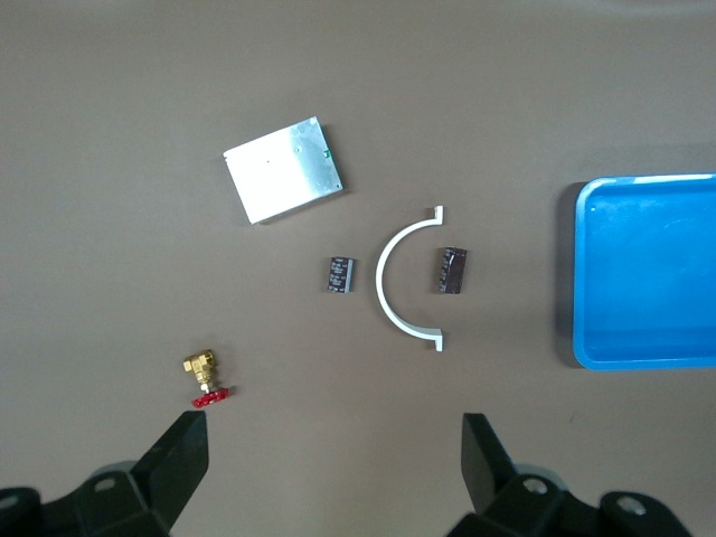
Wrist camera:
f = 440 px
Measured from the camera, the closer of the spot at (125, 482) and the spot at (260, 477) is the spot at (125, 482).
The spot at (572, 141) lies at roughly 591 millimetres from the camera.
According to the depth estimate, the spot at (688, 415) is 635 millimetres from the camera.
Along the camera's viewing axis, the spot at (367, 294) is 620 millimetres out.
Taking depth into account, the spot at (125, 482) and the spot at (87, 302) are 620 millimetres apart.
